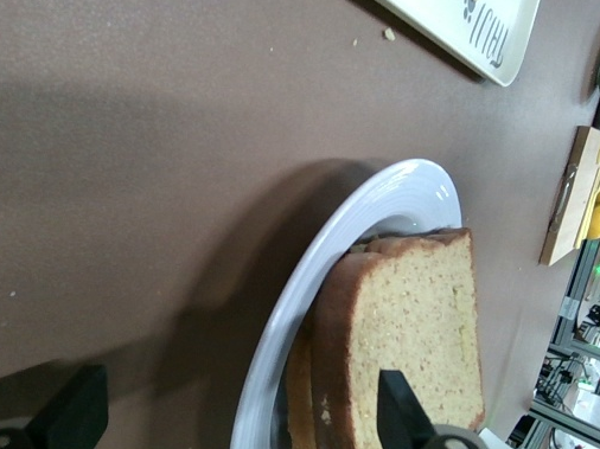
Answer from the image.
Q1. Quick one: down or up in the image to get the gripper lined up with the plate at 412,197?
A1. Up

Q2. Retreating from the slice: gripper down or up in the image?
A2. Down

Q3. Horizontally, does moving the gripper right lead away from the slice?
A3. No

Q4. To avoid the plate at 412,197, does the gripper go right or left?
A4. Left

